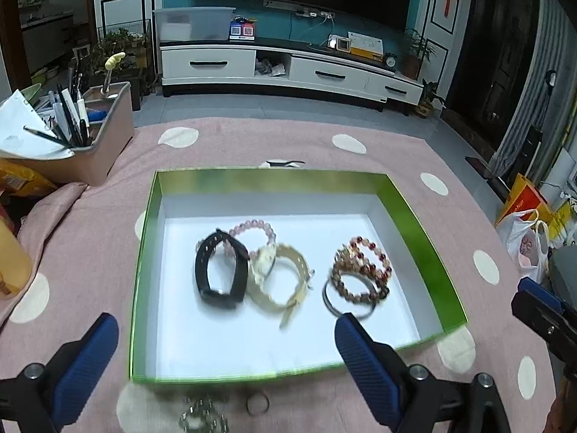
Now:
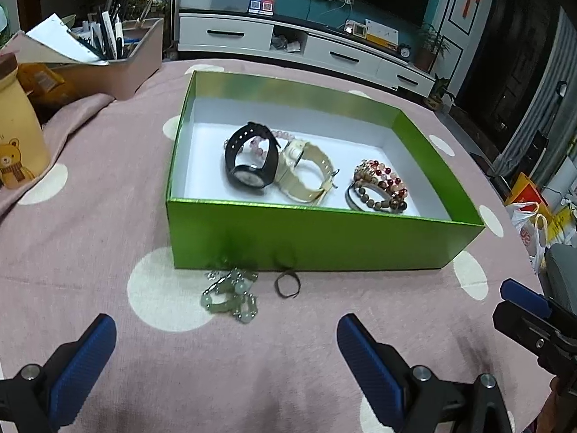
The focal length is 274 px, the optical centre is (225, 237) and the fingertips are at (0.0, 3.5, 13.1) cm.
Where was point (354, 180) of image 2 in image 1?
[333, 272]
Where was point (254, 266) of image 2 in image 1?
[226, 390]
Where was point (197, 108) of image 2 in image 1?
[166, 205]
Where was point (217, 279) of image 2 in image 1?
[192, 404]
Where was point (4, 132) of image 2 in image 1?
out of view
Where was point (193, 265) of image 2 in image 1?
[170, 393]
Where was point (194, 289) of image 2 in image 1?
[173, 413]
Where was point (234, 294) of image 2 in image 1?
[206, 423]
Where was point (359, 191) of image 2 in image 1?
[338, 285]
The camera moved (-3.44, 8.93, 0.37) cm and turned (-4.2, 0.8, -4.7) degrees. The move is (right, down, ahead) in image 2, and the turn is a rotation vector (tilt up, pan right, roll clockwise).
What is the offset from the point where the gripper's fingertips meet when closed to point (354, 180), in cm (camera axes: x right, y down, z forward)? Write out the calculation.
Same point in image 1: (333, 272)
Lens distortion: too large to triangulate
Depth by eye: about 27.4 cm
Right of the camera: about 14.3 cm
Down from the camera: about -6.4 cm
From the fingertips = (right, down, depth) - fingertips = (14.3, -6.4, 27.4) - (0.0, 3.5, 13.1) = (14.3, -9.9, 14.3) cm
Would the fingertips close on that exact spot? no
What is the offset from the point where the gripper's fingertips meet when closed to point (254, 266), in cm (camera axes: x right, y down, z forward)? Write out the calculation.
Same point in image 1: (226, 390)
Lens distortion: too large to triangulate
Depth by eye: about 20.2 cm
Right of the camera = (x - centre x) * depth / focal length = (254 - 225) * 20.2 / 274 = 2.1 cm
Down from the camera = (y - centre y) * depth / focal length = (266 - 237) * 20.2 / 274 = 2.1 cm
From the fingertips = (right, down, depth) - fingertips = (2.1, 2.1, 20.2) - (0.0, 3.5, 13.1) = (2.1, -1.4, 7.1) cm
Would the fingertips close on that exact spot? no
